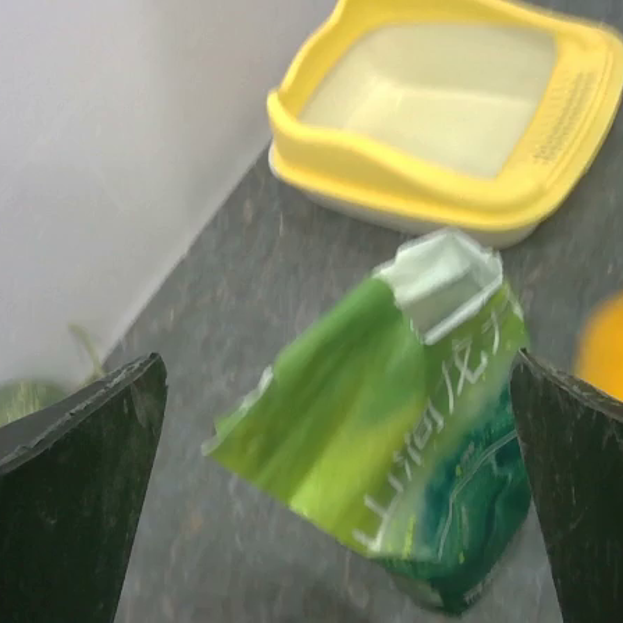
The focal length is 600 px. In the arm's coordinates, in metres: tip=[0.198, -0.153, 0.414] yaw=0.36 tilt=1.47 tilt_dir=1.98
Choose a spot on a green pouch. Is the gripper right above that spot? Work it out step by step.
Green pouch: at (370, 431)
Where the gripper would land: (550, 581)
Error right in the picture ≈ -0.060 m
Error up in the picture ≈ 0.054 m
Picture right, in the arm's axes = (cos(yaw), sin(yaw)) = (cos(0.36), sin(0.36)) = (0.936, 0.352)
Picture up, in the arm's axes = (-sin(yaw), cos(yaw)) = (-0.352, 0.936)
Move = error right × picture right + error up × picture up = -0.060 × (0.936, 0.352) + 0.054 × (-0.352, 0.936) = (-0.075, 0.029) m
Target = tip + move = (0.198, -0.153) + (-0.075, 0.029) = (0.123, -0.124) m
Length of the move = √((-0.075)² + 0.029²) = 0.080 m
Lined up (within 0.02 m)? 0.080 ≥ 0.02, so no
